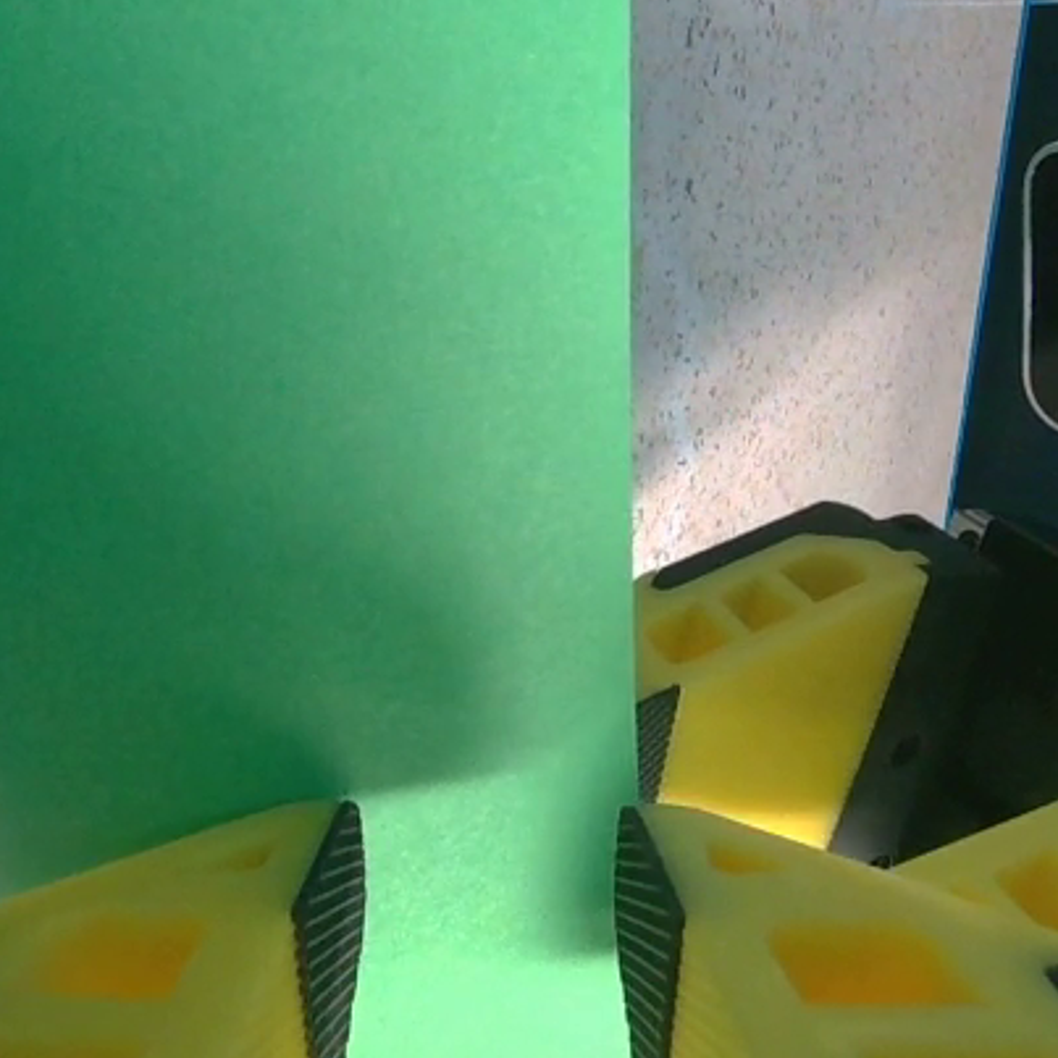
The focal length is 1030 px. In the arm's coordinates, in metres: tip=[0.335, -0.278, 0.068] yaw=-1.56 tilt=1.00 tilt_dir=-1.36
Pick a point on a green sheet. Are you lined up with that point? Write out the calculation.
Green sheet: at (135, 216)
Going straight down, the gripper lands at: (437, 829)
Gap right in the image ≈ -0.018 m
Gap up in the image ≈ 0.056 m
Image right, in the arm's axes = (cos(yaw), sin(yaw)) = (cos(-1.56), sin(-1.56)) = (0.011, -1.000)
Image up, in the arm's axes = (-sin(yaw), cos(yaw)) = (1.000, 0.011)
Move = gap right * image right + gap up * image up = -0.018 * (0.011, -1.000) + 0.056 * (1.000, 0.011) = (0.056, 0.019) m
New position = tip + move = (0.335, -0.278) + (0.056, 0.019) = (0.391, -0.259) m
Length of the move = sqrt(0.056^2 + 0.019^2) = 0.059 m
Lined up (within 0.02 m)? 0.059 >= 0.02, so no
